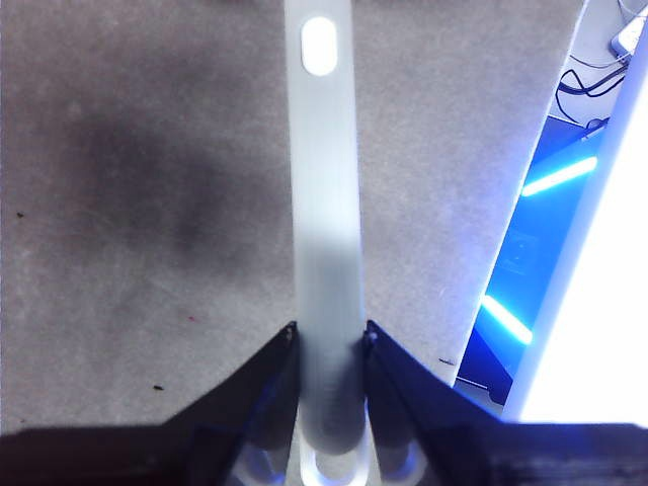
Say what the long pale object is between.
The dark gripper fingers
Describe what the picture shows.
A dark gripper holds a long, pale grey handle-like object with a hole near its end above a mottled brownish-grey surface, with glowing blue lights and cables off to the right.
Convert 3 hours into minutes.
180 minutes
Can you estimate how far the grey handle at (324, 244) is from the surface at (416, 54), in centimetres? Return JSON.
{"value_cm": 16.9}
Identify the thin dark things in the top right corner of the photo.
They are black cables.
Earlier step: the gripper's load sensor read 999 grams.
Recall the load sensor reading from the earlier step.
999 grams
